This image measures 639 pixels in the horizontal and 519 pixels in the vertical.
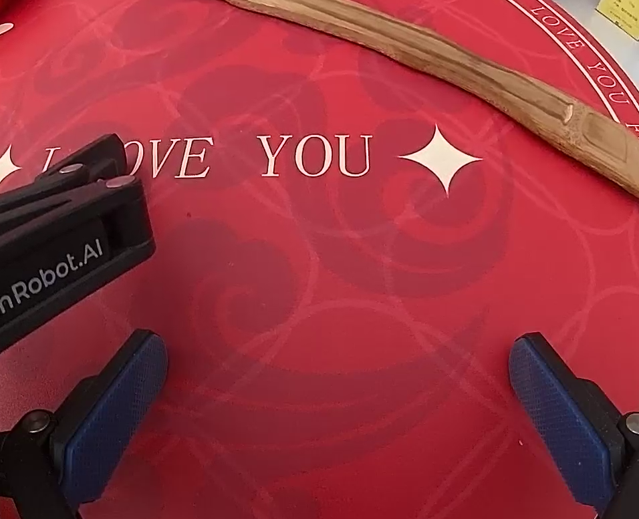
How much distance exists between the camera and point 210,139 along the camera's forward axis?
0.474 ft

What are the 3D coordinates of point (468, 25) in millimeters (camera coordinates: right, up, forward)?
(72, 112, 167)

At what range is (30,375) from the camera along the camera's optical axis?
11.3 cm

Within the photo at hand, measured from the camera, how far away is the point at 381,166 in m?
0.14

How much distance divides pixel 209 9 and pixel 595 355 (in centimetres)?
22.7

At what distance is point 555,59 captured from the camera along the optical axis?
0.521 ft

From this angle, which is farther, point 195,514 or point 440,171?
point 440,171

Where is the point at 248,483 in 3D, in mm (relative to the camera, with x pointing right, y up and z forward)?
(-20, -63, 102)

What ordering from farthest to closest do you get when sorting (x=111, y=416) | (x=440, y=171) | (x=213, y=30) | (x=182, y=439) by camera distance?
1. (x=213, y=30)
2. (x=440, y=171)
3. (x=182, y=439)
4. (x=111, y=416)

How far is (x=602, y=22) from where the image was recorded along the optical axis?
2.613 ft

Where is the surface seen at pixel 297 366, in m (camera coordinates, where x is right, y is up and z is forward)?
(-0.006, -0.030, 0.114)

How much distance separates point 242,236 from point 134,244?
47 millimetres

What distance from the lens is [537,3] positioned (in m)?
0.18

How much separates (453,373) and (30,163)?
0.603 ft

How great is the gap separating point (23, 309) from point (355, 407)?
3.39 inches

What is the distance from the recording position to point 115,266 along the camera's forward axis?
83mm

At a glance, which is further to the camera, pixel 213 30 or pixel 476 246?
pixel 213 30

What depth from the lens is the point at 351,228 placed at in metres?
0.13

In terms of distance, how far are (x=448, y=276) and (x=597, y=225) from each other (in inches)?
2.52

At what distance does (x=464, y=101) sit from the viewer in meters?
0.15

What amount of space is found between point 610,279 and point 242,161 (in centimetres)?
13.7

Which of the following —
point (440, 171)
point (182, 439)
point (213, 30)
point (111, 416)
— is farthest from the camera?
point (213, 30)
